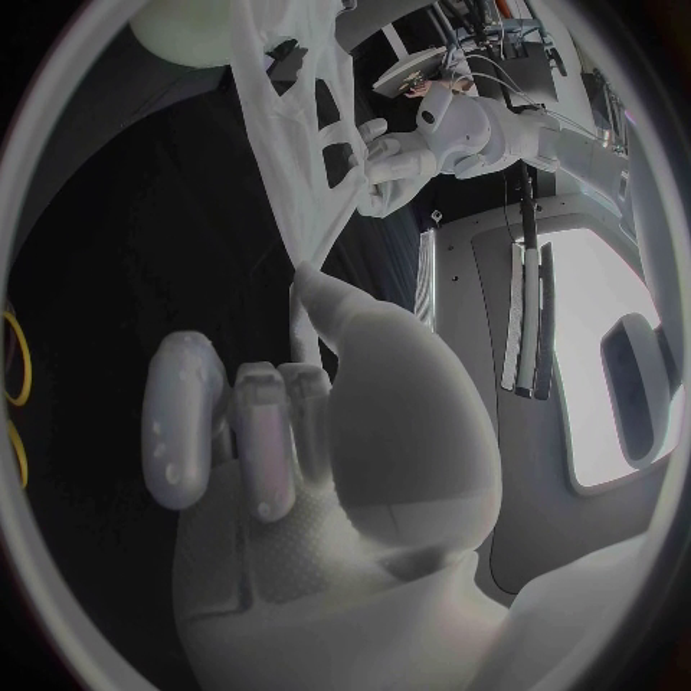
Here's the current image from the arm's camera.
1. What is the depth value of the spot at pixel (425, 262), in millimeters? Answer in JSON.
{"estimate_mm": 2210}
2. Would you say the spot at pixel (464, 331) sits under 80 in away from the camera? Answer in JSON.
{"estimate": true}
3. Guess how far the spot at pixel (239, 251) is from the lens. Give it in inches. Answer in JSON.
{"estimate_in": 21.1}
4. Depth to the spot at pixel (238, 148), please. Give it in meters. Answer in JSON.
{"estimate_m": 0.492}
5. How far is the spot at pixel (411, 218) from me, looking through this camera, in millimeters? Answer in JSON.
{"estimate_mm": 2173}
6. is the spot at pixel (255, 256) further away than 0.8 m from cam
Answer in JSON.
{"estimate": false}
